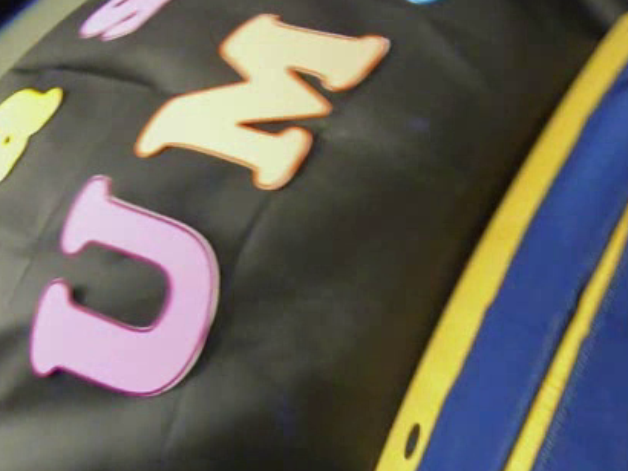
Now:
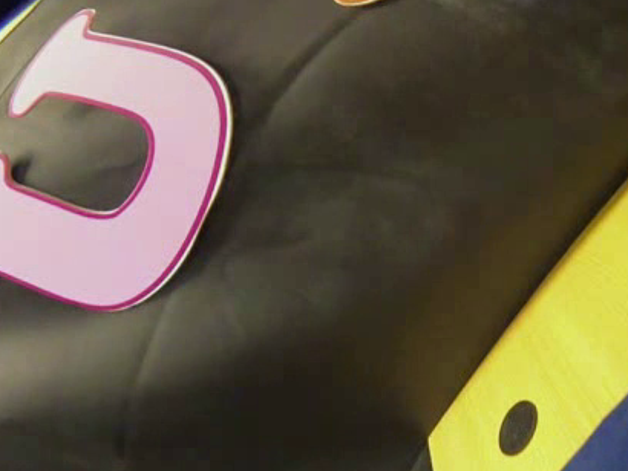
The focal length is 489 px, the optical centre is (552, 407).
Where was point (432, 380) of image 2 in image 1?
[365, 438]
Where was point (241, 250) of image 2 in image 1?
[229, 351]
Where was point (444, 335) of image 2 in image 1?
[367, 400]
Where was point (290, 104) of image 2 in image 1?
[247, 257]
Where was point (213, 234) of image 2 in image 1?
[212, 343]
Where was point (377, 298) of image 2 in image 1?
[318, 378]
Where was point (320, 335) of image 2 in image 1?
[285, 407]
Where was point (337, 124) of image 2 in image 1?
[276, 268]
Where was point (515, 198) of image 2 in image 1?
[392, 300]
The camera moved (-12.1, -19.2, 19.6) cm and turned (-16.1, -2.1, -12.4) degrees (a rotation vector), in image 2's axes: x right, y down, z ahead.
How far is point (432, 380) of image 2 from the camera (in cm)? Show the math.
Match in image 1: (365, 438)
Lens distortion: too large to triangulate
Depth ≈ 56.7 cm
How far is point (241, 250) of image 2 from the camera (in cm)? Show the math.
Match in image 1: (229, 351)
Lens distortion: too large to triangulate
Depth ≈ 36.7 cm
